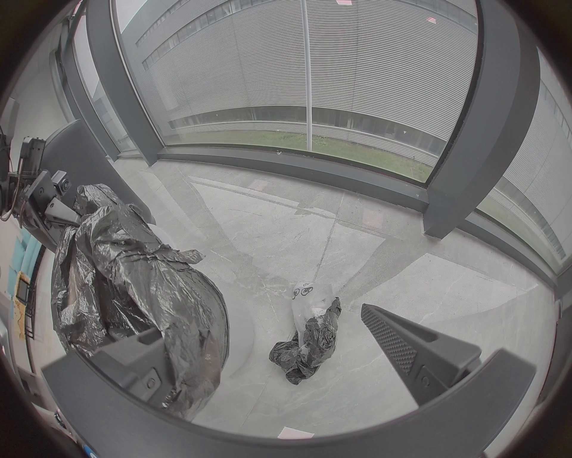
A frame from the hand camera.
### So how far away from us is point (317, 127) in this picture?
41.8 centimetres

### Which one is less deep in the scene, point (383, 256) or point (293, 340)?
point (293, 340)

### What's the depth of point (216, 240) in this frame?
40.6 centimetres

### Work out how far point (254, 241) is from the camera's viewpoint.
39.4 centimetres

### point (399, 178) further than 90 centimetres from cam
no

